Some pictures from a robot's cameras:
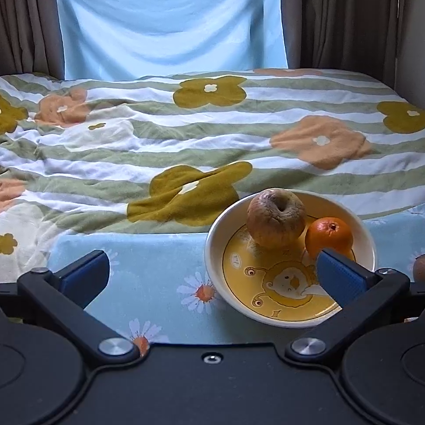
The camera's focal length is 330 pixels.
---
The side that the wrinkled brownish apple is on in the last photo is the right.
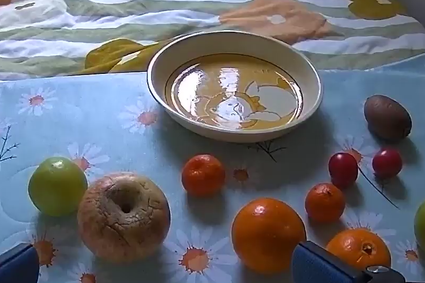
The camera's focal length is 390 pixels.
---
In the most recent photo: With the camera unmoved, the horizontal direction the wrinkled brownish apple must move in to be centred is right.
